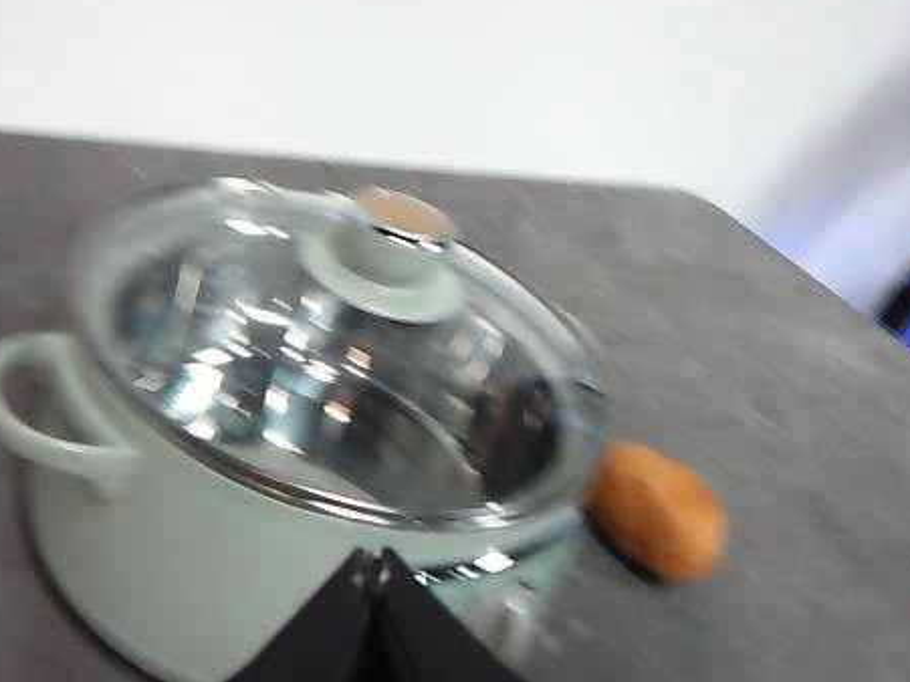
To grasp the pot handle seen at [107, 463], the gripper must open about 3.5 cm.
